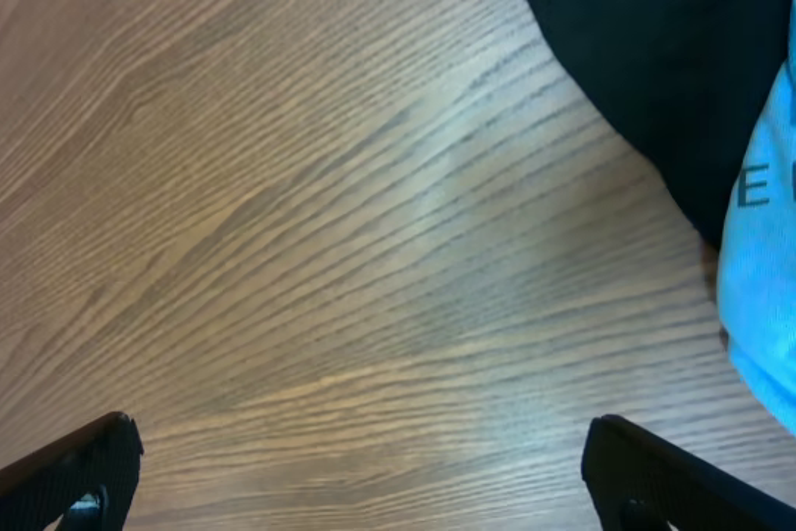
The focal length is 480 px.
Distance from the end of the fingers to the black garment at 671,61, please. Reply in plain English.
The gap from the gripper tips to the black garment is around 0.178 metres.
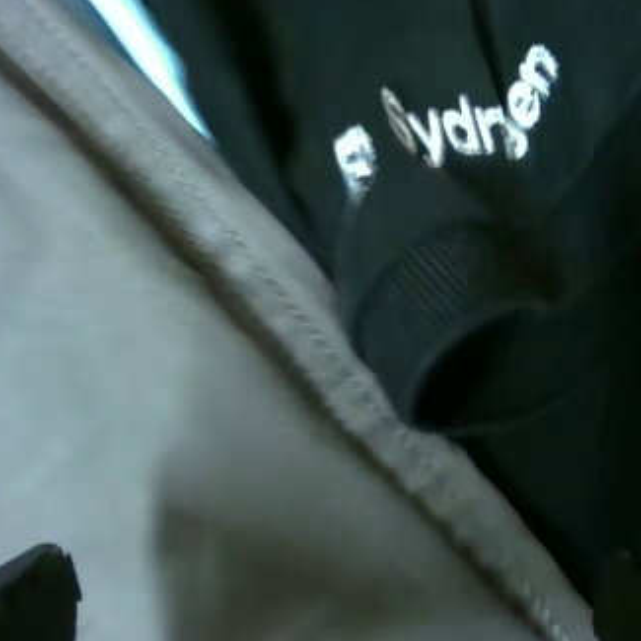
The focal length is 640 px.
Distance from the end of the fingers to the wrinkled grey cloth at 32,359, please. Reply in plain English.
The gap from the gripper tips to the wrinkled grey cloth at 32,359 is around 0.074 metres.
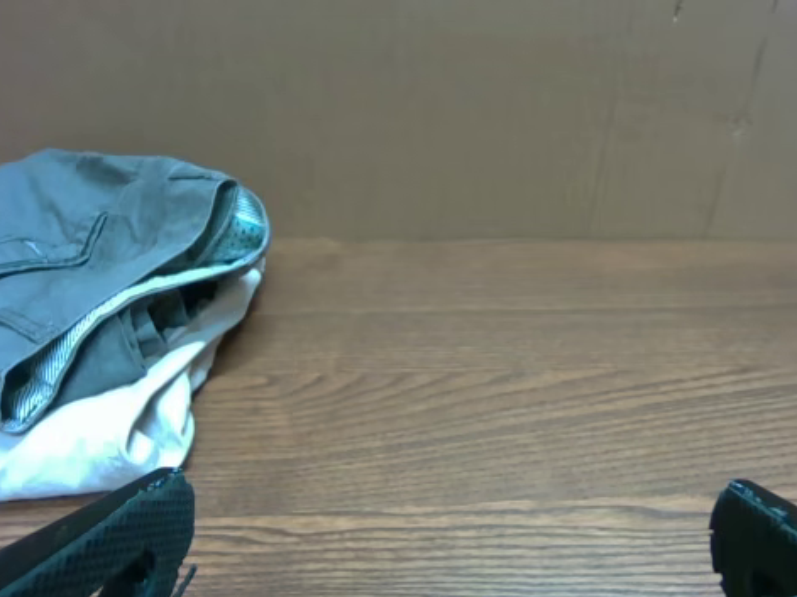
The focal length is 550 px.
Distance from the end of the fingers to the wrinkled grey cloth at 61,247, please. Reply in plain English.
The gap from the gripper tips to the wrinkled grey cloth is around 0.402 metres.
